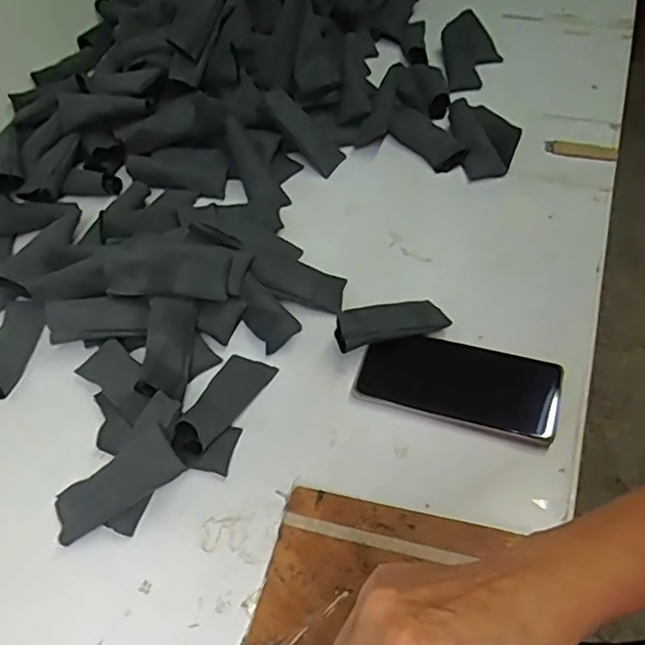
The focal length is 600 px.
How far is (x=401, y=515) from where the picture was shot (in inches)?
16.57

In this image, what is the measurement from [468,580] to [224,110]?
548 mm

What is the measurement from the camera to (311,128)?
2.226 ft

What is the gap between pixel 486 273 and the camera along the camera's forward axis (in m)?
0.562

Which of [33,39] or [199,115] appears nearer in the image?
[199,115]

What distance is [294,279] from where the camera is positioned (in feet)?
1.827

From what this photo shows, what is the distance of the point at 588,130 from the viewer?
0.687m

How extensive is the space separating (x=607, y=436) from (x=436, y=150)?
0.866 meters

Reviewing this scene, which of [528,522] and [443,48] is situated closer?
[528,522]

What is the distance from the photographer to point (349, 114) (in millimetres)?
707

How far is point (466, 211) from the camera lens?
0.609m

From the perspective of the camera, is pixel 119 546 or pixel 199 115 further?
pixel 199 115

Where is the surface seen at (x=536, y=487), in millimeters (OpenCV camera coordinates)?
(161, 124, 442)

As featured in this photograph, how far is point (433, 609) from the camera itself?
0.228 metres

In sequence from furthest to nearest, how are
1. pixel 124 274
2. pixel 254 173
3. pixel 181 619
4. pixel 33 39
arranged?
pixel 33 39
pixel 254 173
pixel 124 274
pixel 181 619

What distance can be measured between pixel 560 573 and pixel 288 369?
0.311 m

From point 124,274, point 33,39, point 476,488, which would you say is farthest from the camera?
point 33,39

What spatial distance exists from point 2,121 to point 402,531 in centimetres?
68.5

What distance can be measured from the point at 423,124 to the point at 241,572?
1.713 feet

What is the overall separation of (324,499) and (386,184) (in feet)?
1.192

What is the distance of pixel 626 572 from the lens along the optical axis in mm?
250

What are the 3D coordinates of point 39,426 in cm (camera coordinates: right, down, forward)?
(-23.4, 8.7, 49.7)

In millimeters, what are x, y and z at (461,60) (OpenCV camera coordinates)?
(177, -330, 787)
